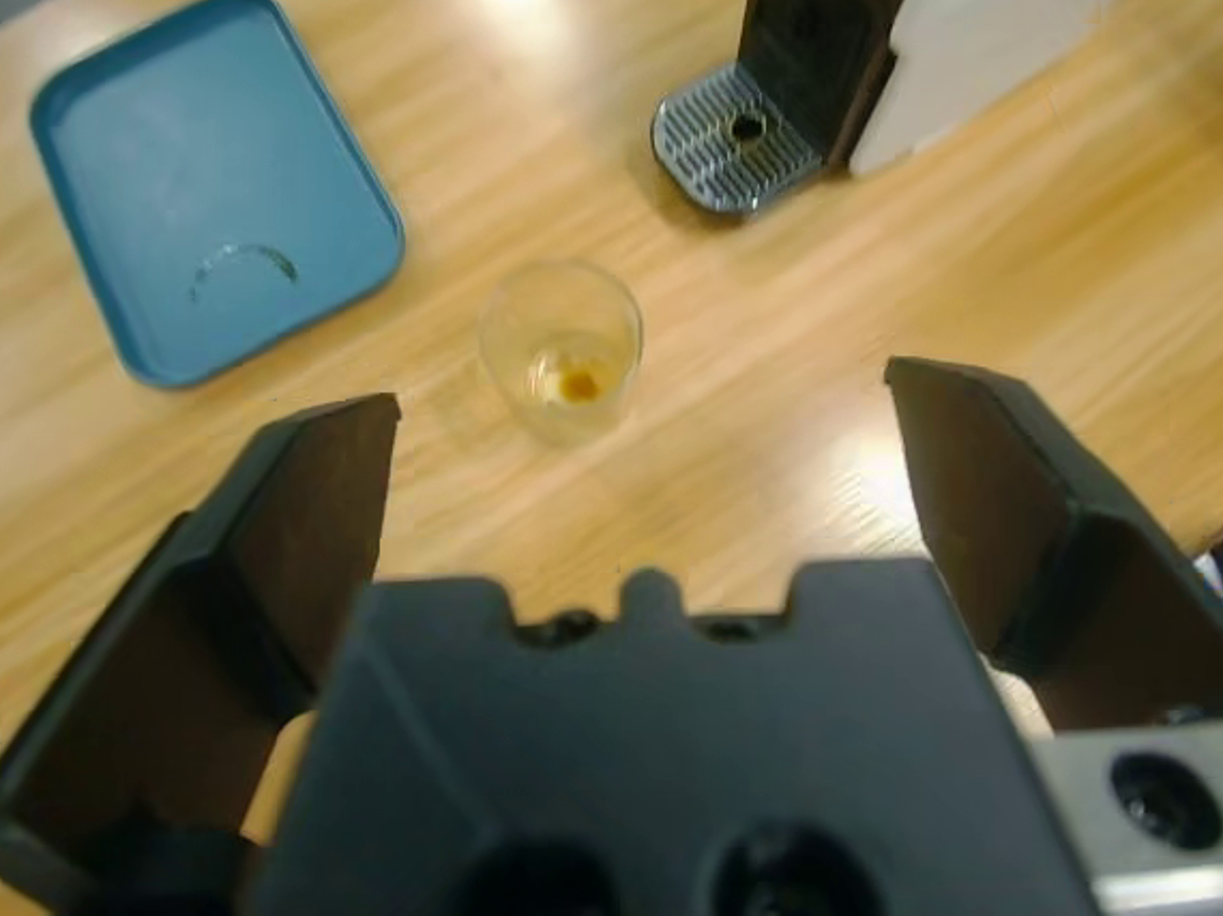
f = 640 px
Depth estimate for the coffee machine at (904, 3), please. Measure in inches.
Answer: 9.8 inches
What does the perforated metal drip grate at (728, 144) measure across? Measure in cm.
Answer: 7.0 centimetres
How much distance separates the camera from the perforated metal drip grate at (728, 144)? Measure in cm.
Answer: 35.8 centimetres
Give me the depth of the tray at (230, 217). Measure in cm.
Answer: 37.4 centimetres
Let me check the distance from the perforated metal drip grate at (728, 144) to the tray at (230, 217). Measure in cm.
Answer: 29.3 centimetres
